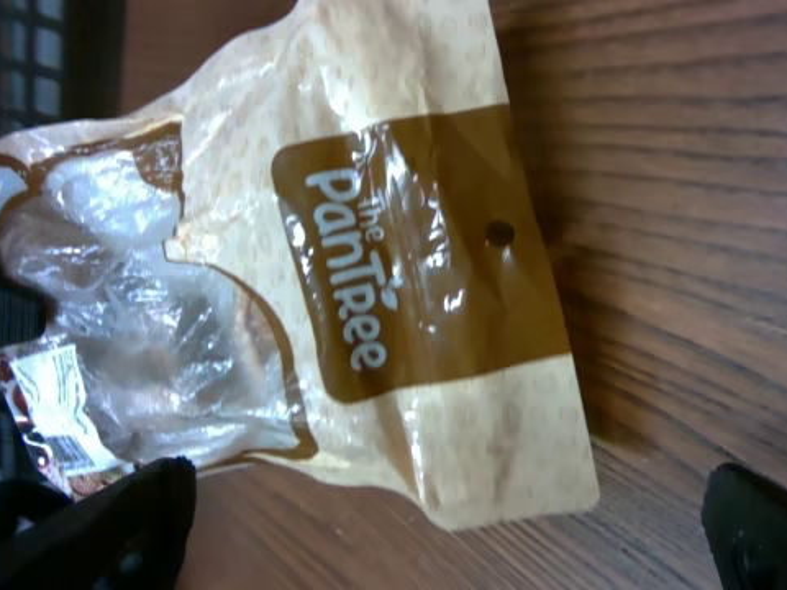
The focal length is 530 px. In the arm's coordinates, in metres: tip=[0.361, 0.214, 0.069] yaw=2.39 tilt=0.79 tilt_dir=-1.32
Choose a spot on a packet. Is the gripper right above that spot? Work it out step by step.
Packet: at (272, 236)
Spot straight below the gripper: (629, 405)
Error right in the picture: about -0.082 m
Error up in the picture: about 0.048 m
Picture right, in the arm's axes = (cos(yaw), sin(yaw)) = (cos(2.39), sin(2.39)) = (-0.731, 0.683)
Picture up, in the arm's axes = (-sin(yaw), cos(yaw)) = (-0.683, -0.731)
Move = error right * picture right + error up * picture up = -0.082 * (-0.731, 0.683) + 0.048 * (-0.683, -0.731) = (0.027, -0.091) m
Target = tip + move = (0.361, 0.214) + (0.027, -0.091) = (0.388, 0.123) m
Distance to move = sqrt(0.027^2 + (-0.091)^2) = 0.095 m
Lined up (within 0.02 m)? 0.095 >= 0.02, so no
